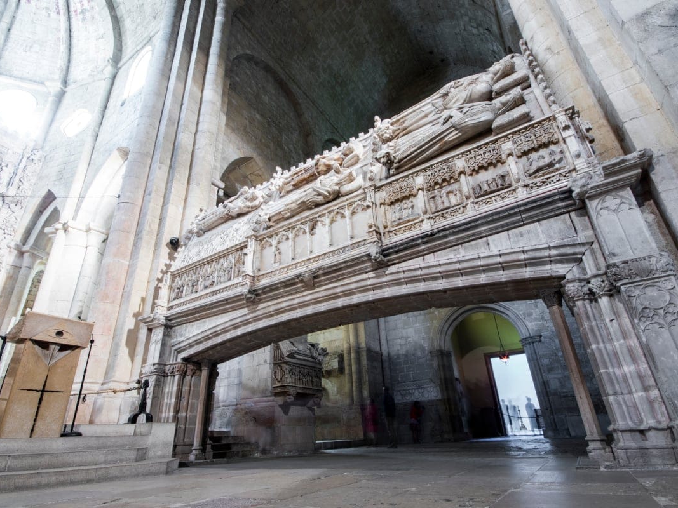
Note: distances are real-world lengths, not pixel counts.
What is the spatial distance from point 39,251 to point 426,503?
20.5m

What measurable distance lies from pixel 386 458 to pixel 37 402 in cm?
469

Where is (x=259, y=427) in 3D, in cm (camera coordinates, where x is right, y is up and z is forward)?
(-171, -374, 779)

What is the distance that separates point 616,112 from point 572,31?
6.02ft

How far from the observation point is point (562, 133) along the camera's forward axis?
466cm

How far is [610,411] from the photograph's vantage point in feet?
11.3

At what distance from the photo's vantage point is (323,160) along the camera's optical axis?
7.81 metres

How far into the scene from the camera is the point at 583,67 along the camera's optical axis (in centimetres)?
558

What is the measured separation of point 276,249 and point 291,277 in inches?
42.7

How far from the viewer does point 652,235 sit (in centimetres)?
381

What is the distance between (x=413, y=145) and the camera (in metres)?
6.22

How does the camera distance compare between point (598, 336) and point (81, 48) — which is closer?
point (598, 336)

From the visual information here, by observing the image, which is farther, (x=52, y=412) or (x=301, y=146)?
(x=301, y=146)

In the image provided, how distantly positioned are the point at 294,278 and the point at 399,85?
17.0 m

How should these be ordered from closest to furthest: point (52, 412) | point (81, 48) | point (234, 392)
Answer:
point (52, 412)
point (234, 392)
point (81, 48)

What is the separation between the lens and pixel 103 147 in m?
14.5

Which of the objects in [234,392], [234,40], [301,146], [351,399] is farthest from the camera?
[301,146]

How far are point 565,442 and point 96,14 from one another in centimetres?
2636

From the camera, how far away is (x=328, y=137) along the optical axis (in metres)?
17.6

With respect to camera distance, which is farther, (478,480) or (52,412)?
(52,412)

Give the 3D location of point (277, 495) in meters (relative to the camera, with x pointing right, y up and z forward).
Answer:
(-0.43, -1.69, 2.53)

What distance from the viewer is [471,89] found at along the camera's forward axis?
20.4ft

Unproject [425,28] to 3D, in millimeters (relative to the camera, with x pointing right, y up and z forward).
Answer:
(4041, 10590, 17020)
